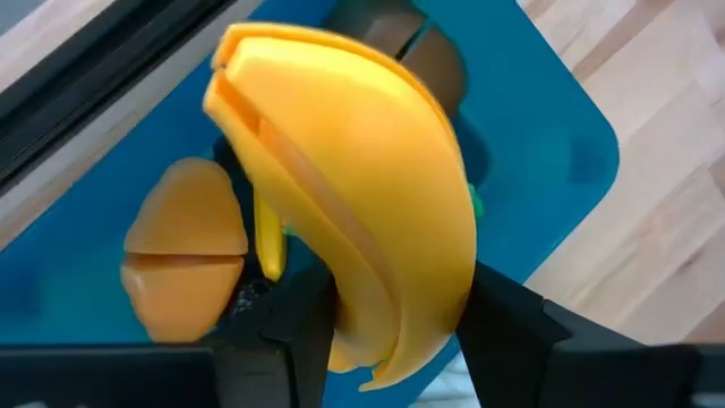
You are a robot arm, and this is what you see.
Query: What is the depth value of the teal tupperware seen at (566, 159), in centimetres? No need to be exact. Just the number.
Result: 15
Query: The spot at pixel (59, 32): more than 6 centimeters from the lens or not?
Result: yes
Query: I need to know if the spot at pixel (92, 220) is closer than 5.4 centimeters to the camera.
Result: no
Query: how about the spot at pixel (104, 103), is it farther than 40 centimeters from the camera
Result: no
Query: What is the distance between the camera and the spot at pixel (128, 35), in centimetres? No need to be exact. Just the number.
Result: 14
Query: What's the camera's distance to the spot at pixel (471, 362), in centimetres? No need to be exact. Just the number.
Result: 9
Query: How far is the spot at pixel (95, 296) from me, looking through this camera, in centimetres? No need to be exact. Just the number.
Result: 13
